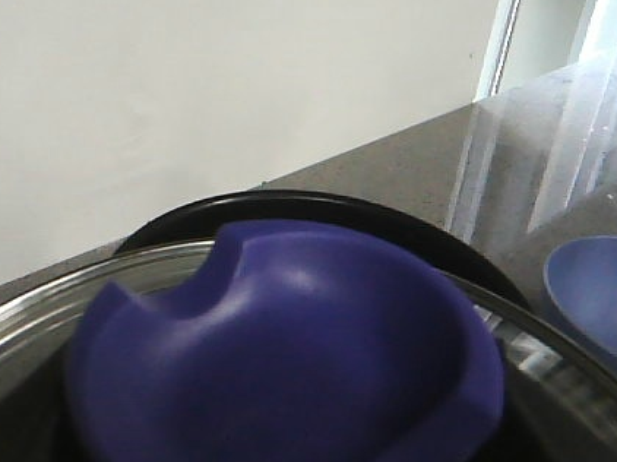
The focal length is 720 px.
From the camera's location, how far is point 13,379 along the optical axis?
9.1 cm

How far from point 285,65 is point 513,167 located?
275 mm

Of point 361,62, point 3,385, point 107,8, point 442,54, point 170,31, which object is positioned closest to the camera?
point 3,385

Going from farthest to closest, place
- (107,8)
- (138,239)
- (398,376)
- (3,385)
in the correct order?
(107,8)
(138,239)
(398,376)
(3,385)

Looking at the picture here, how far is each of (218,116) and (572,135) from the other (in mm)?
447

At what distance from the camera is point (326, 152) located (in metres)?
0.699

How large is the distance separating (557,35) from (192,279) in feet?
5.547

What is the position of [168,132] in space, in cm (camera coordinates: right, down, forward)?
(-10.5, -7.4, 53.6)

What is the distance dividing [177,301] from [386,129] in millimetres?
663

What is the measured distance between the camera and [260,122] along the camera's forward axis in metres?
0.607

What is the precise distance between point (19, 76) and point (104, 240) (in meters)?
0.151

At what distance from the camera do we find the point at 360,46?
26.07 inches

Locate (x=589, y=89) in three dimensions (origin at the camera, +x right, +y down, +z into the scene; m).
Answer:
(0.370, -0.186, 0.957)

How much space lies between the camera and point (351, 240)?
0.124 m

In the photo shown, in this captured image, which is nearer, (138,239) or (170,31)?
(138,239)

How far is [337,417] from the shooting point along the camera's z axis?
105 mm

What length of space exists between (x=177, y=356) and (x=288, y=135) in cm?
54.7

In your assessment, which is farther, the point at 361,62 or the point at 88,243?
the point at 361,62

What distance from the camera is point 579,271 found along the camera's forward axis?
0.501 metres

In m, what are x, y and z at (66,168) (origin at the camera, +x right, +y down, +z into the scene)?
(-0.165, -0.042, 0.485)

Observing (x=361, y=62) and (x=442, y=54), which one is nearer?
(x=361, y=62)

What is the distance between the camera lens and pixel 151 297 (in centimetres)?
11.6

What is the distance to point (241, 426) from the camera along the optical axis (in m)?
0.102
